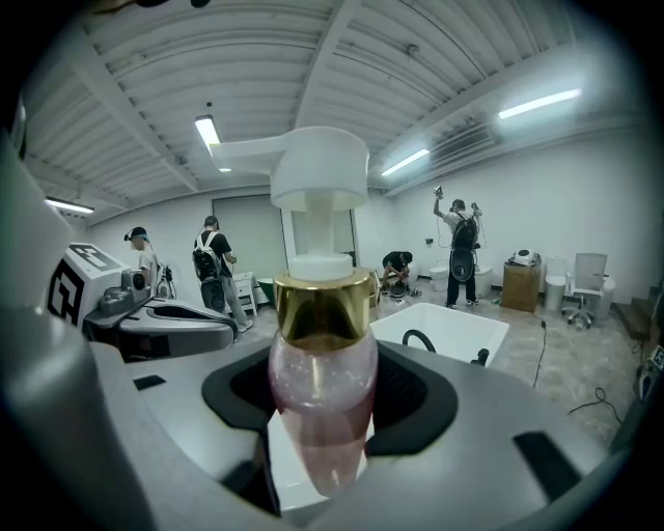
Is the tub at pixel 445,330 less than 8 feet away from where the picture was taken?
Yes.
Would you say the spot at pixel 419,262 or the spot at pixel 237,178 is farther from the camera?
The spot at pixel 419,262.
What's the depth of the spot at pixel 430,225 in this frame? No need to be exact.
12 feet.
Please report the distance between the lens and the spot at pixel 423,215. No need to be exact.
12 feet.
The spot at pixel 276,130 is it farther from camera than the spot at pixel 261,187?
No.
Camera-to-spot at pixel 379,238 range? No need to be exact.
15 feet.
